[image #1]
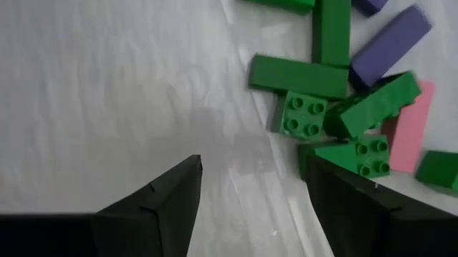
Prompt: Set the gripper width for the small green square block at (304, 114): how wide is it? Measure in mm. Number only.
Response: 33

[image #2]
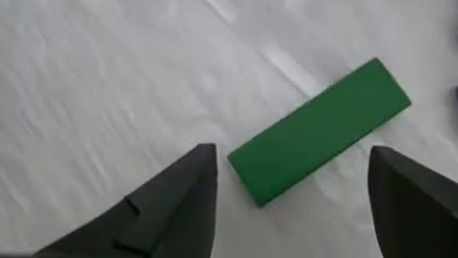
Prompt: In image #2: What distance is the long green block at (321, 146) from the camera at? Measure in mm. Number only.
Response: 180

